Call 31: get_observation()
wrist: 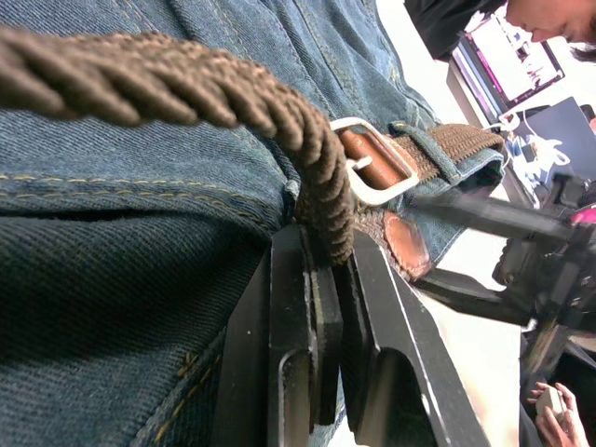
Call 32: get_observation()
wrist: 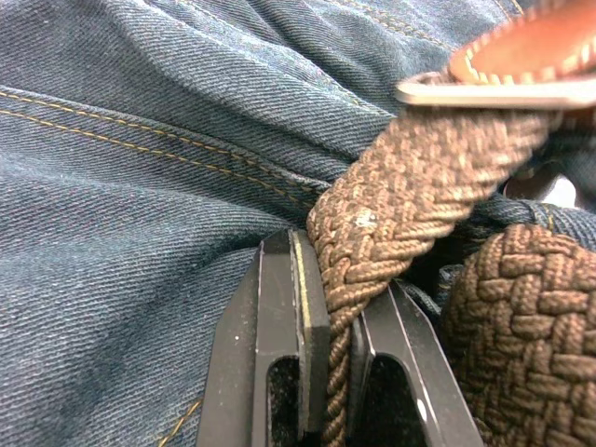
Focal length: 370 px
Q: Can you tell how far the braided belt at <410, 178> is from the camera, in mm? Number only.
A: 65
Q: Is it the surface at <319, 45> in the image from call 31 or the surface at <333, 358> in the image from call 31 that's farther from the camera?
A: surface at <319, 45> in the image from call 31
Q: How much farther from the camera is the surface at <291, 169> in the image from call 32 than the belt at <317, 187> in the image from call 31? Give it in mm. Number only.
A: 26
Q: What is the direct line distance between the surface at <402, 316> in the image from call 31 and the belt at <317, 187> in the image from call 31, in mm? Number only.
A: 26
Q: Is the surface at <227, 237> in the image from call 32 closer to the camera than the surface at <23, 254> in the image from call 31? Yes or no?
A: No
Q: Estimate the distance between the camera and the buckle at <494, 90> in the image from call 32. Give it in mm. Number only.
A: 59
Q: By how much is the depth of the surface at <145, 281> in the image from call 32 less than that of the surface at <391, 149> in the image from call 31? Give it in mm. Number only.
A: 73
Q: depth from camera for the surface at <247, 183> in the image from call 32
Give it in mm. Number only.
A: 95
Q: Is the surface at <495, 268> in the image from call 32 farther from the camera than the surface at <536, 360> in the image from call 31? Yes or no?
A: No
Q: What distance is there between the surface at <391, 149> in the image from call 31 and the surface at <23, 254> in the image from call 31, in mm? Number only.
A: 127
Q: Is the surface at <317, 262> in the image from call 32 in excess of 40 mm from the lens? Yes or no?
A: Yes
